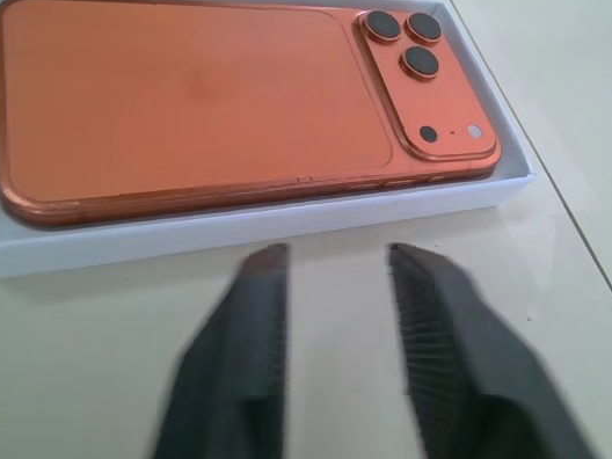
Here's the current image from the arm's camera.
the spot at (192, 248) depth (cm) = 13.8
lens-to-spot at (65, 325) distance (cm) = 12.0
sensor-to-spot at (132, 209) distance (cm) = 12.4
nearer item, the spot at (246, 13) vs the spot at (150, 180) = spot at (150, 180)
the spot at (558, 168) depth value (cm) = 21.4
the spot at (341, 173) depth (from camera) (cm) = 15.0
